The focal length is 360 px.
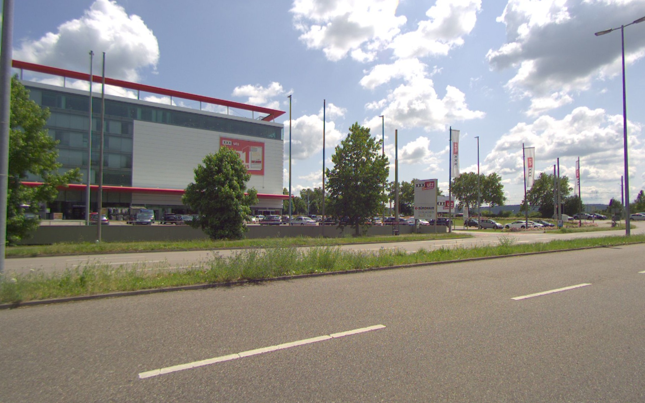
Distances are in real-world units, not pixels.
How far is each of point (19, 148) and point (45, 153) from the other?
48.0 inches

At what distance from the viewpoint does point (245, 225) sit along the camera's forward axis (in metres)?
27.4

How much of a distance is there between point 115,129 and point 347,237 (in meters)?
67.8

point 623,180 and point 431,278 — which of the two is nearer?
point 431,278

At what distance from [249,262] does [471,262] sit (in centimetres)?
659

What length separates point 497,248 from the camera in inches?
501

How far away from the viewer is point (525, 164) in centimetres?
4913

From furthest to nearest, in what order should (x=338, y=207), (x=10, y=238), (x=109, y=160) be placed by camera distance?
1. (x=109, y=160)
2. (x=338, y=207)
3. (x=10, y=238)

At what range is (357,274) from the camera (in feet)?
27.5

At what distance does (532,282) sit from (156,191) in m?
81.2

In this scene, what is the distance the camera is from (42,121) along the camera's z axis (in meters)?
20.7

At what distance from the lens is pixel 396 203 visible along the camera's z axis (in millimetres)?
34664

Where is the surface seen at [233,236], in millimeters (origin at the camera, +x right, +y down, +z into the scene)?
(-5440, 2096, 22225)

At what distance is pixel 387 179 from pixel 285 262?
2782 cm

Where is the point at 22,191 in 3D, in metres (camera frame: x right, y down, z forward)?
(-17.37, -0.53, 20.82)

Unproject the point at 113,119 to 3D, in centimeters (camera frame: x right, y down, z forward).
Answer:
(-4300, -1614, 7438)

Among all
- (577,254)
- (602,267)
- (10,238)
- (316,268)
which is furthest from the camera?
(10,238)

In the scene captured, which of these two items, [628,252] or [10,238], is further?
[10,238]

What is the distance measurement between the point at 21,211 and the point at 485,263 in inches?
953

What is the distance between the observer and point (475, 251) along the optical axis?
12114 mm

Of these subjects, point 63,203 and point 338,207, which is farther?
point 63,203

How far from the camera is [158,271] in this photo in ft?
25.8

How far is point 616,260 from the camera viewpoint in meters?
11.3
